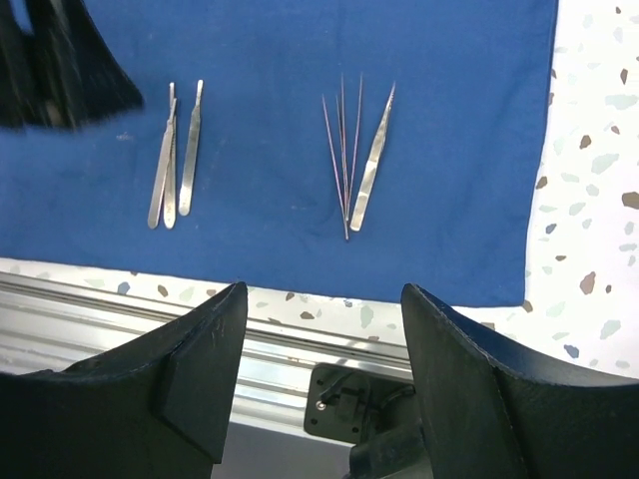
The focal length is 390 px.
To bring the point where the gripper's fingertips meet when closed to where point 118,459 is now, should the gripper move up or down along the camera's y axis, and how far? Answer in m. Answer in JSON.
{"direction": "down", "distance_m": 0.016}

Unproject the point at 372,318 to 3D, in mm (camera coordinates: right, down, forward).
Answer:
(43, 69, 372)

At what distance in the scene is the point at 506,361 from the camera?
0.08 meters

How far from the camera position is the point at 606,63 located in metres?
0.33

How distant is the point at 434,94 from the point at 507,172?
0.09 m

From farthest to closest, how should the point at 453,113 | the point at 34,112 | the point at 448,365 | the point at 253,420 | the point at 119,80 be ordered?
1. the point at 253,420
2. the point at 453,113
3. the point at 119,80
4. the point at 34,112
5. the point at 448,365

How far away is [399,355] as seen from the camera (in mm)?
374

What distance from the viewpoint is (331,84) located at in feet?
1.15

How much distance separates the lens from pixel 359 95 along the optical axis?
34.8 cm

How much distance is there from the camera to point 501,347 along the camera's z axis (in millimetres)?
85

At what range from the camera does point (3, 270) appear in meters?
0.41

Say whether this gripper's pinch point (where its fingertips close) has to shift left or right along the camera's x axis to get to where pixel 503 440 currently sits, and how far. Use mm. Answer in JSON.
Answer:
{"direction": "right", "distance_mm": 30}

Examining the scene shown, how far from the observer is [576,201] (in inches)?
13.47

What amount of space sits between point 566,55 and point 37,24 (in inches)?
14.85

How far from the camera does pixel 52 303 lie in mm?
409

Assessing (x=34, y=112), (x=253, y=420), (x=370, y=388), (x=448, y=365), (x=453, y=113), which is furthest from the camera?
(x=253, y=420)

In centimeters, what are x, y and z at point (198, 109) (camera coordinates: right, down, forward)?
(-12.0, -12.7, 36.3)

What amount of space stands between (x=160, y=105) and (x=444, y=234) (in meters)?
0.29

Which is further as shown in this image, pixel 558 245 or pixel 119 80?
pixel 558 245

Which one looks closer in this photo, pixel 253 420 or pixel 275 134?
pixel 275 134

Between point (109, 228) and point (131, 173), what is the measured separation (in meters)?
0.06

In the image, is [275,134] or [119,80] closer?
[119,80]

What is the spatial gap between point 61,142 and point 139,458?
1.370 feet

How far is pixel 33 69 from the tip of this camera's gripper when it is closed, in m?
0.18

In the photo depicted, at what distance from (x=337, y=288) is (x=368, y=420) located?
0.13m

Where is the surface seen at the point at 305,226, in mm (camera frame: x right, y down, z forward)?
(-21, -18, 366)

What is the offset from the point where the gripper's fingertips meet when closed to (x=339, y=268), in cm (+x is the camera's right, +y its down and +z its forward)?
(1.3, 0.4, 21.7)
